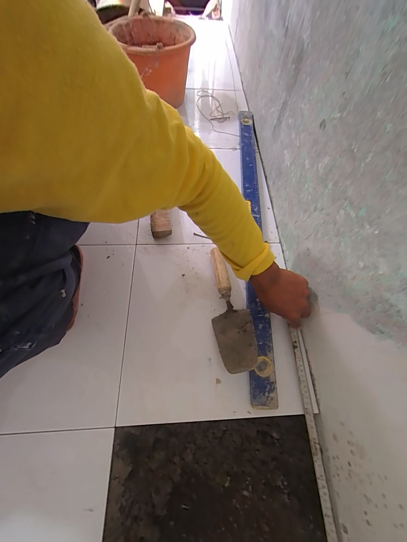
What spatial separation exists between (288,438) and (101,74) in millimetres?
607

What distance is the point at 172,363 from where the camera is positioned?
1.430 feet

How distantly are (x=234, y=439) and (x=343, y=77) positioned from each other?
0.690 meters

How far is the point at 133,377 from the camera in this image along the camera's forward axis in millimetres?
421

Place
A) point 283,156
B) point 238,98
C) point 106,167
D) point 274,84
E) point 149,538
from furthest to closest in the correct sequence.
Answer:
point 238,98 > point 274,84 > point 283,156 > point 149,538 > point 106,167

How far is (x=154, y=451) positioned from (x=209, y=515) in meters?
0.147

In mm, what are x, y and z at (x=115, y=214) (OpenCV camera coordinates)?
(-99, -64, 228)

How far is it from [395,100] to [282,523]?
68.3 cm

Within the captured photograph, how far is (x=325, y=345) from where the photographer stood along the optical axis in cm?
39.3

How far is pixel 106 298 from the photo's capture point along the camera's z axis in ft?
1.584

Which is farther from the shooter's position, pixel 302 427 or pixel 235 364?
pixel 302 427

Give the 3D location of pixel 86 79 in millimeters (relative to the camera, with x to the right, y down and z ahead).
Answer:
(-69, -114, 120)

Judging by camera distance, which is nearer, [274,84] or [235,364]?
[235,364]

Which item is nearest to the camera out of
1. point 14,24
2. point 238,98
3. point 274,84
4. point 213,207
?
point 14,24

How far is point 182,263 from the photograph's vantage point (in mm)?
531

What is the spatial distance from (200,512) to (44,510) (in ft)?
0.865

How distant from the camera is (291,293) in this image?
37.1 cm

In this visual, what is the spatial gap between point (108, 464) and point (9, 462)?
170 mm

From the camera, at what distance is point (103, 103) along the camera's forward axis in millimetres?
133

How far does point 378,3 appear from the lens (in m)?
0.270

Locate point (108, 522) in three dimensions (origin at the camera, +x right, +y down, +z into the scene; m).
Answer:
(-0.156, 0.413, 0.331)

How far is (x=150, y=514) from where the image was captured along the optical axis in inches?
14.29
